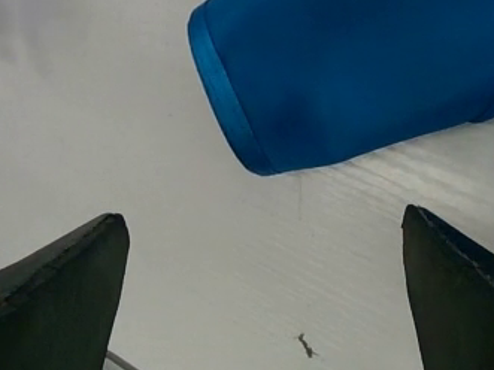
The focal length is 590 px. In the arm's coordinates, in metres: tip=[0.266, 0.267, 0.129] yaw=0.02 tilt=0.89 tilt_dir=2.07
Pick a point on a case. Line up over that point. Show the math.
Case: pixel (475, 9)
Spot straight below the gripper: (398, 168)
Gap right in the image ≈ 0.034 m
Gap up in the image ≈ 0.057 m
Image right, in the arm's axes = (cos(yaw), sin(yaw)) = (cos(0.02), sin(0.02)) = (1.000, 0.020)
Image up, in the arm's axes = (-sin(yaw), cos(yaw)) = (-0.020, 1.000)
Move = gap right × image right + gap up × image up = 0.034 × (1.000, 0.020) + 0.057 × (-0.020, 1.000) = (0.033, 0.058) m
Target = tip + move = (0.266, 0.267) + (0.033, 0.058) = (0.299, 0.325) m
Length of the move = √(0.033² + 0.058²) = 0.067 m
Lined up before the move (within 0.02 m)? 0.067 ≥ 0.02, so no
